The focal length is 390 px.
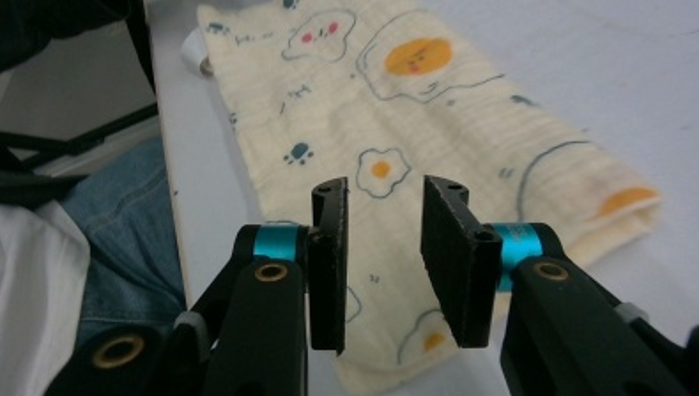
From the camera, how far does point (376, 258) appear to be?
164mm

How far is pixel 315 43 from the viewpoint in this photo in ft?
0.891

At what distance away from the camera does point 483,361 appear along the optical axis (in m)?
0.132

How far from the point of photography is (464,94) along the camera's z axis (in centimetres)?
18.6

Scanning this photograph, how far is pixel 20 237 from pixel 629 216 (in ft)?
1.252

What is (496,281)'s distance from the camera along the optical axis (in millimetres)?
76

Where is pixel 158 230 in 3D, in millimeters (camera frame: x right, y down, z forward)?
(-169, 29, 339)

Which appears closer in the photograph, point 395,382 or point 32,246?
point 395,382

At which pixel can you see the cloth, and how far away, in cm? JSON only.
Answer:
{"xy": [397, 152], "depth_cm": 19.5}

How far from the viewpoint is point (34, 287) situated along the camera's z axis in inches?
10.48

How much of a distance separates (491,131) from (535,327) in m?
0.122

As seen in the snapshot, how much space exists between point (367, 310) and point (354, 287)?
1.1 cm

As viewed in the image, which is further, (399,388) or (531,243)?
(399,388)

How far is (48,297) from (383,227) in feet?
0.826

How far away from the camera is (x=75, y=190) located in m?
0.374

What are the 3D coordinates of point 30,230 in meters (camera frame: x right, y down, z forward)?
(-0.251, 0.026, 0.298)

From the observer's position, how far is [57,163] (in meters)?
1.333

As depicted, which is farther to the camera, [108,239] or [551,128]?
[108,239]
